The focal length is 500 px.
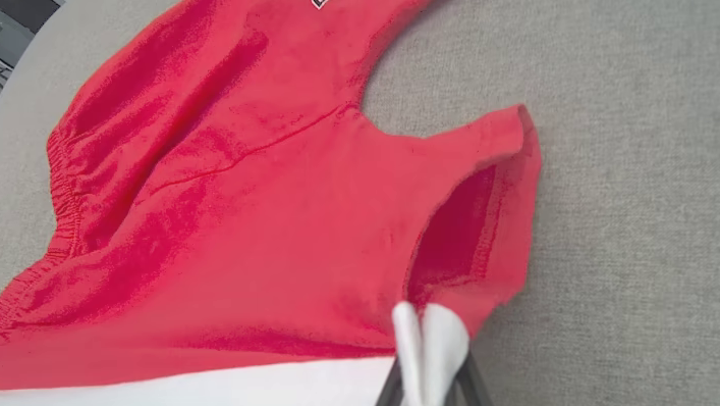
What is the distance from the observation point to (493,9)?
25.6 centimetres

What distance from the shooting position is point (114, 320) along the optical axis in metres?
0.273

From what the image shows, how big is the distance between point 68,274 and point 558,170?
0.267 meters

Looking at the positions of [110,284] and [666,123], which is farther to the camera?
[110,284]

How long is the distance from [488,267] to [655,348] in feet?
0.210

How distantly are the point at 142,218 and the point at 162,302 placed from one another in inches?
2.14

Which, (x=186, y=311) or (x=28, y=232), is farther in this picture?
(x=28, y=232)

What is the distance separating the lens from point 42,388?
0.229 meters

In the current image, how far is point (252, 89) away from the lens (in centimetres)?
31.4

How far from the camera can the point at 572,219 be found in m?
0.184

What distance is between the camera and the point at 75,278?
0.975 ft

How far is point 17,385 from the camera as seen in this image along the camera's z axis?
24.1 cm

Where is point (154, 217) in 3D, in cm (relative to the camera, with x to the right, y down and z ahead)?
(-11.3, 1.0, 29.8)

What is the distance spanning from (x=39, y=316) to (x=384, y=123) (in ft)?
0.707

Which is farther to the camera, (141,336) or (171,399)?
(141,336)

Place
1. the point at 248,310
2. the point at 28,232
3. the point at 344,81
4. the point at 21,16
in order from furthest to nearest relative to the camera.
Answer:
the point at 21,16, the point at 28,232, the point at 344,81, the point at 248,310

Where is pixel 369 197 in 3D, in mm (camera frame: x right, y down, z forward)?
(4, -2, 229)

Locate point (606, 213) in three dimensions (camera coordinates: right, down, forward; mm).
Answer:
(90, 3, 177)

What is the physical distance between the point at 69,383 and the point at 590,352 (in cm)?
22.0

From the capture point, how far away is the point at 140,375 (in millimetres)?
214

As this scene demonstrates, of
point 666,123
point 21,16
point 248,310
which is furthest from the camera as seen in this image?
point 21,16

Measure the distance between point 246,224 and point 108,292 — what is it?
89mm

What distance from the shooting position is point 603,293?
0.166 meters
